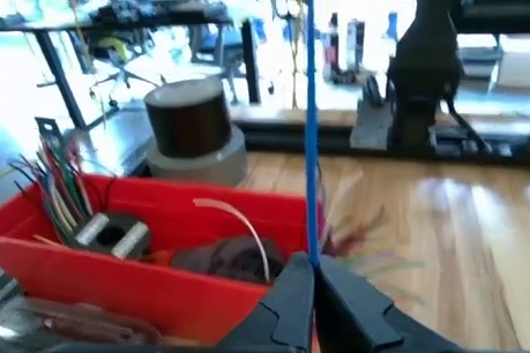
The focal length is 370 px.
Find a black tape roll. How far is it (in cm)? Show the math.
Position in the image: (186, 104)
Edge pixels: (153, 126), (227, 110)
Apparent size = √((227 − 153)² + (126 − 110)²) = 76 px
True size ≈ 9.0 cm
Depth = focal length × true size / apparent size = 370 × 9.0 / 76 = 43.8 cm
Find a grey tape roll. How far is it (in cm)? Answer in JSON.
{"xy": [216, 167], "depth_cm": 44.2}
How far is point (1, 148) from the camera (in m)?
2.116
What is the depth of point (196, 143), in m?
0.439
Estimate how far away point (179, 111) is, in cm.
41.8
